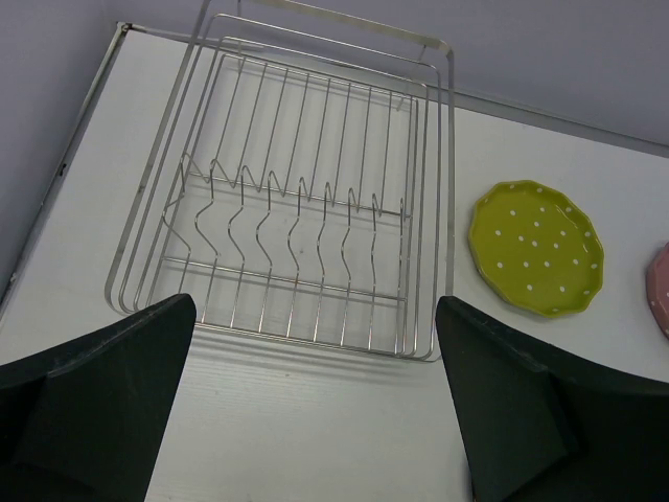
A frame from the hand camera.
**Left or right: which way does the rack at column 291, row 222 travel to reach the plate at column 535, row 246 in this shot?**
Right.

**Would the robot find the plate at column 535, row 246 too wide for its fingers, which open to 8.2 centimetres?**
Yes.

